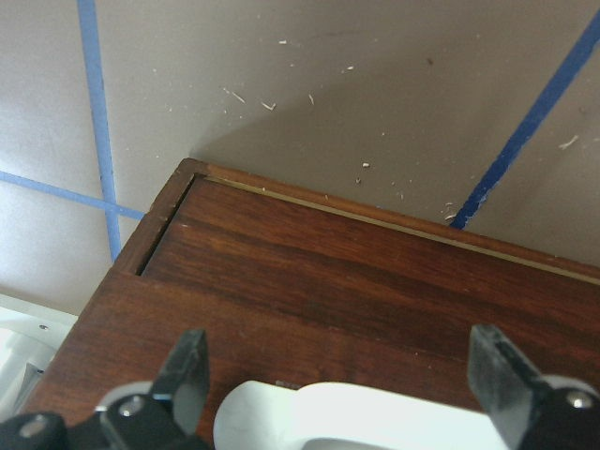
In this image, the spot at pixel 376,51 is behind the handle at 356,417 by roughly 30 mm.
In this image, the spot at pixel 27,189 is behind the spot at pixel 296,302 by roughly 114 mm.
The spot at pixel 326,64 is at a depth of 226 mm.
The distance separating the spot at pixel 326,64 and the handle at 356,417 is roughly 170 mm.
